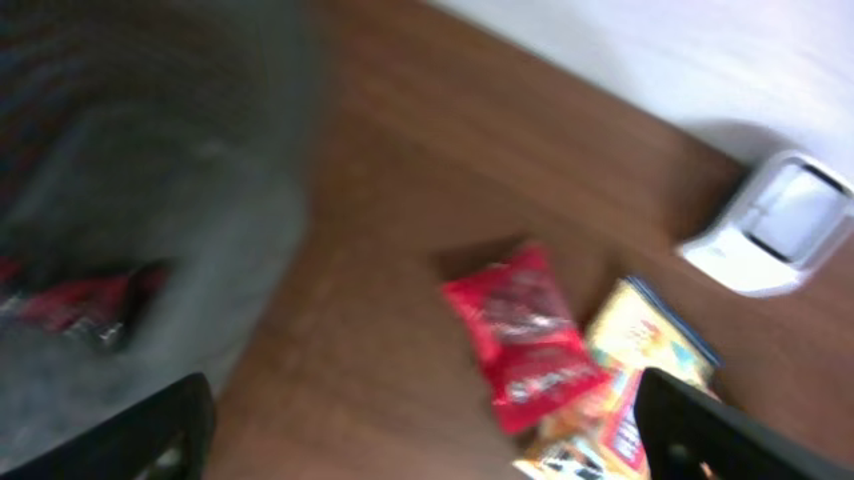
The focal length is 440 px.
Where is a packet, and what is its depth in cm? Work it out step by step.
Location: (541, 371)
Endpoints: (490, 266), (557, 409)
Span in the image = sqrt((557 - 490)**2 + (409 - 266)**2) = 158 px
Physical span ~ 14.4 cm
Depth = focal length * physical span / span in the image = 440 * 14.4 / 158 = 40.1 cm
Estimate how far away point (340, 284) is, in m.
0.431
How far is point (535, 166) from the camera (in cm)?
46.7
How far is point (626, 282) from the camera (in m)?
0.435
